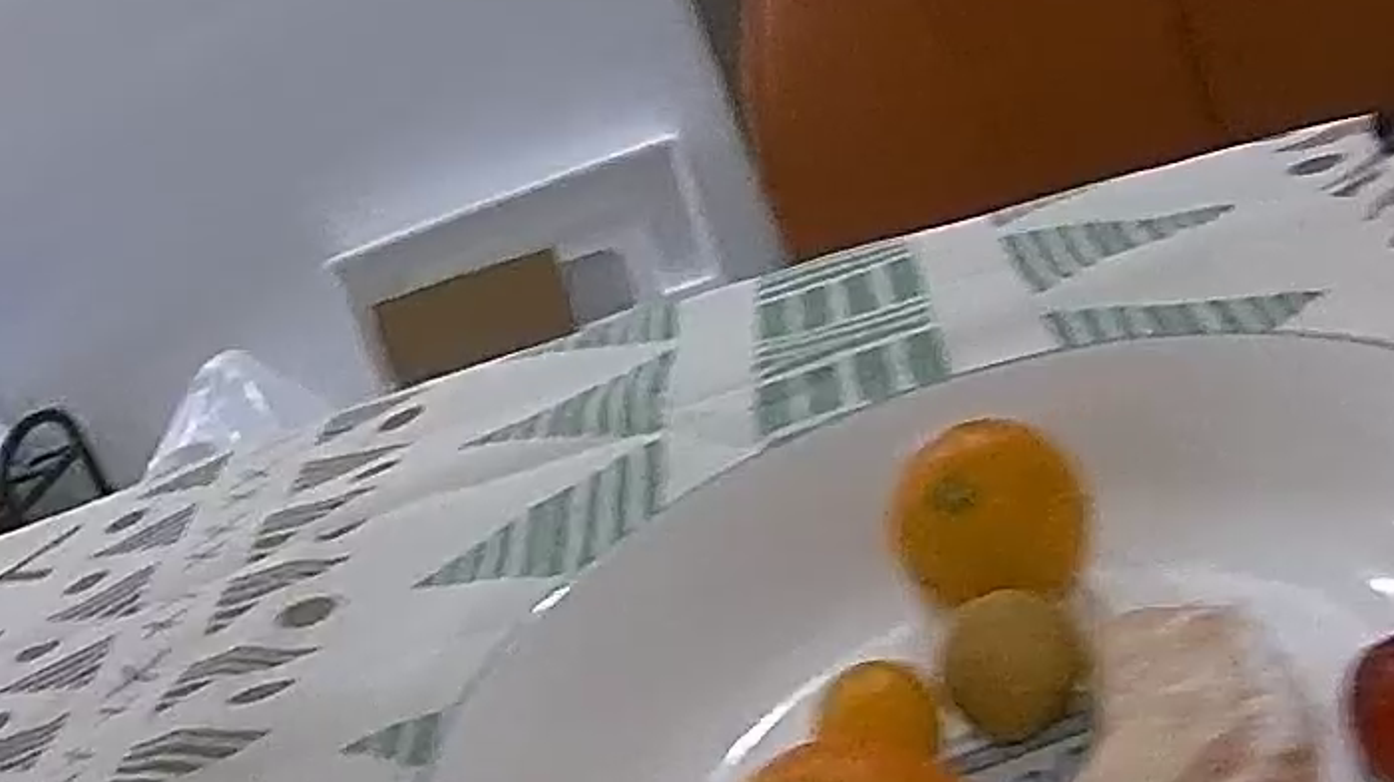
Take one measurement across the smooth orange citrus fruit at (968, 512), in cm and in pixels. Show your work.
True span ≈ 3.8 cm
Edge pixels: (889, 522), (1086, 498)
Span in the image = √((1086 − 889)² + (522 − 498)²) = 198 px
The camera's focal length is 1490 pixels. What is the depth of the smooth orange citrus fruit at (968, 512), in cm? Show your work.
Distance = focal length × true span / span in the image = 1490 × 3.8 / 198 = 28.6 cm
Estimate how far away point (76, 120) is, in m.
1.729
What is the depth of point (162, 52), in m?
1.682
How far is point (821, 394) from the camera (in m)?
0.406
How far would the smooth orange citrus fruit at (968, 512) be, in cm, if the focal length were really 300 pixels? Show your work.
Distance = focal length × true span / span in the image = 300 × 3.8 / 198 = 5.8 cm
